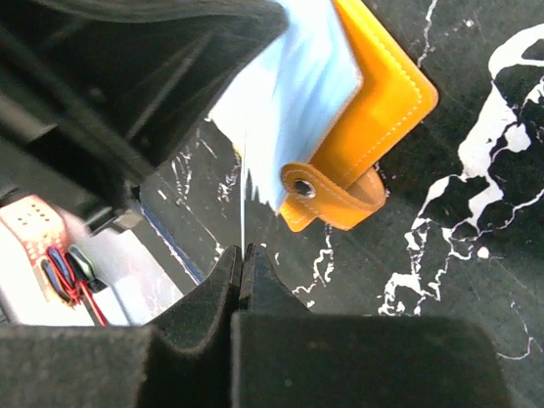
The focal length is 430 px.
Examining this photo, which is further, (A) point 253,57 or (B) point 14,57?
(A) point 253,57

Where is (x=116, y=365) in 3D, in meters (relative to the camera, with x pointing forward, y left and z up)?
(0.031, 0.011, -0.012)

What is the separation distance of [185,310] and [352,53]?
0.105m

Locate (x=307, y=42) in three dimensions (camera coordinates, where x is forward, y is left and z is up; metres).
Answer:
(0.150, -0.013, 0.057)

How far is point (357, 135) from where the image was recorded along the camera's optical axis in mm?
158

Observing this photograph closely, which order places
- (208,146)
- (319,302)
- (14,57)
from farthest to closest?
(208,146) → (319,302) → (14,57)

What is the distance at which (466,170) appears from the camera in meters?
0.141

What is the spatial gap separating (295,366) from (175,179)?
29.4 cm

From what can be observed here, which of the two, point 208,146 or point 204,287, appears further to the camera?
point 208,146

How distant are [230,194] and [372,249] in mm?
105

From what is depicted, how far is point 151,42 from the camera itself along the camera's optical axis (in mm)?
129

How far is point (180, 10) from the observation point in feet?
0.409

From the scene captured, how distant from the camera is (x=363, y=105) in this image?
151 mm

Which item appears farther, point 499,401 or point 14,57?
point 14,57

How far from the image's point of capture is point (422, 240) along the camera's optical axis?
16.7 centimetres

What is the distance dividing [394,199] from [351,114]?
0.126 ft

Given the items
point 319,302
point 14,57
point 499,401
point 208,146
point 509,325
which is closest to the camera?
point 499,401

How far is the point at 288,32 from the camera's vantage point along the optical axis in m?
0.157

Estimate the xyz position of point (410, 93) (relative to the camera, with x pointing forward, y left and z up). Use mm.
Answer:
(138, -45, 36)

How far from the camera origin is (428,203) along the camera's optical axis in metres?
0.157

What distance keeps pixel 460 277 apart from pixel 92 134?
5.44 inches

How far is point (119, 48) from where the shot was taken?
0.403ft

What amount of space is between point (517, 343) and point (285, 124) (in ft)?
0.385
